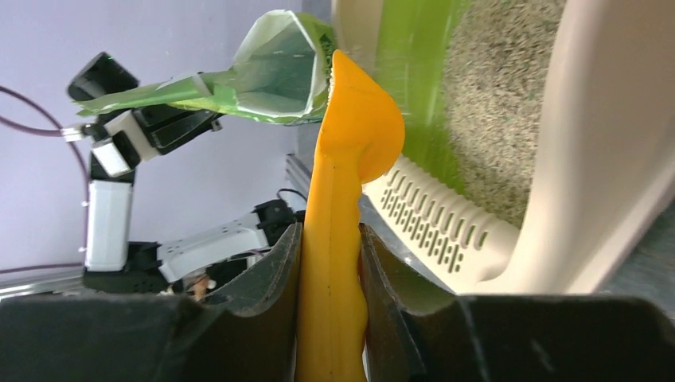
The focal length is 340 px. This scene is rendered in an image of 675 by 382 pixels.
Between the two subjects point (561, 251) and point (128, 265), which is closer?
point (561, 251)

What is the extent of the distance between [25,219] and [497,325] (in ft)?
3.478

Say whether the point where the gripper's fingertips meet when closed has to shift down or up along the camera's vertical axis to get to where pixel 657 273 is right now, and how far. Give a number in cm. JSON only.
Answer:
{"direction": "down", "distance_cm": 3.7}

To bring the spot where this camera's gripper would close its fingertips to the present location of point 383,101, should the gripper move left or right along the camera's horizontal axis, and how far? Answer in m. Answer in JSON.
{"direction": "right", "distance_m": 0.027}

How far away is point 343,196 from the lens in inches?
5.54

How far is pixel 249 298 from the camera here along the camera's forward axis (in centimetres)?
7.5

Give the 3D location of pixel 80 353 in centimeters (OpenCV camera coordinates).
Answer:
(-2.3, 1.5, 3.1)

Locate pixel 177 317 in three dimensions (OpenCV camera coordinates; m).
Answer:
(-0.017, 0.013, 0.036)

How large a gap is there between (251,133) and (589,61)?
0.863m

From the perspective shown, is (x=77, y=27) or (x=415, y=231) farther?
(x=77, y=27)

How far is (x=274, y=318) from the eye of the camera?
0.243ft

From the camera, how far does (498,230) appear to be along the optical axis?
248 mm

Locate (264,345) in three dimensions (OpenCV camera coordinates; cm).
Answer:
(-1.4, 3.0, 6.6)

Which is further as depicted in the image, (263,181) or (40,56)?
(263,181)

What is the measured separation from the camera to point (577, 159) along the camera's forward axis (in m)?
0.151

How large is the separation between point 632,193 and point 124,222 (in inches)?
23.94

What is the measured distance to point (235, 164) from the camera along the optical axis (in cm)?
94.2

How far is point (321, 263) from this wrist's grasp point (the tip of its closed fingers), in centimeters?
3.4

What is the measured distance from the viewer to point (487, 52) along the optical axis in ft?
0.993

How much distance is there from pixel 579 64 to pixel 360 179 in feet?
0.319

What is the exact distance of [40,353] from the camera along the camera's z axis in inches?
1.22

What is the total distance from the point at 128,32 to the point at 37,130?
0.939 ft

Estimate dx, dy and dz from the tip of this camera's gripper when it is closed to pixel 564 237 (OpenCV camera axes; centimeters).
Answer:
(12.1, 0.6, 2.7)

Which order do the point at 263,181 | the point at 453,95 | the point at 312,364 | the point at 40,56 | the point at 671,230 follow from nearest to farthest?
the point at 312,364 < the point at 671,230 < the point at 453,95 < the point at 40,56 < the point at 263,181

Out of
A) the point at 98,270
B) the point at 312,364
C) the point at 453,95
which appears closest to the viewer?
the point at 312,364

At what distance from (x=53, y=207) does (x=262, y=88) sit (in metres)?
0.794

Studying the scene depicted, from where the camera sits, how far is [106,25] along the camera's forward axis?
0.703 meters
